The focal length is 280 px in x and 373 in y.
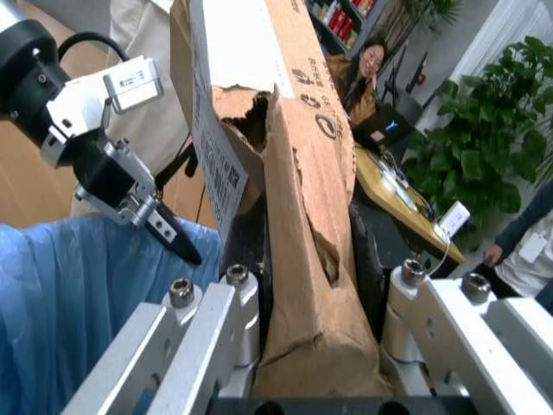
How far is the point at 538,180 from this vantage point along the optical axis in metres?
2.082

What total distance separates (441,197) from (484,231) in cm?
55.7

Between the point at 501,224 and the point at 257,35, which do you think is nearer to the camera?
the point at 257,35

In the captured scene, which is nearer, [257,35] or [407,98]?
[257,35]

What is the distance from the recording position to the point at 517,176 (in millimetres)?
2236

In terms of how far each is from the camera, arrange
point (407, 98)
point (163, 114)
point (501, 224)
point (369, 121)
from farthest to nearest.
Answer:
point (407, 98) > point (501, 224) > point (369, 121) > point (163, 114)

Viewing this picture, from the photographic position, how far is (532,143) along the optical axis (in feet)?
6.883

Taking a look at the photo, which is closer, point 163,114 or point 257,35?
point 257,35

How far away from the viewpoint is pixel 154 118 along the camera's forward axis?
67.5cm

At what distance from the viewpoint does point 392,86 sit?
3.065m

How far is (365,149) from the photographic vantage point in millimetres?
1697

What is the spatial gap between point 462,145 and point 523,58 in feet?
2.198

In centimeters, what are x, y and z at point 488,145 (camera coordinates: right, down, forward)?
(167.1, -36.0, 217.3)

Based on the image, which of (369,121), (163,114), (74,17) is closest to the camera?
(163,114)

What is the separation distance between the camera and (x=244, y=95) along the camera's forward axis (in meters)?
0.123

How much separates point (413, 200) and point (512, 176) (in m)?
1.305

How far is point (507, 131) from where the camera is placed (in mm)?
2164

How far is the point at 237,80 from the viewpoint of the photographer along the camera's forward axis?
125 millimetres

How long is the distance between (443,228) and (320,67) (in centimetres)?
159.8

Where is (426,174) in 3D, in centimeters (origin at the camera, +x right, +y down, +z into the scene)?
(129.3, -21.2, 237.9)

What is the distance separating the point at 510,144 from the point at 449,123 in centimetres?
44.7

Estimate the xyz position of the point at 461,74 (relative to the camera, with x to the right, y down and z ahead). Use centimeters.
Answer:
(163.3, -86.6, 242.9)

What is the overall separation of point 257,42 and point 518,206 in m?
2.717
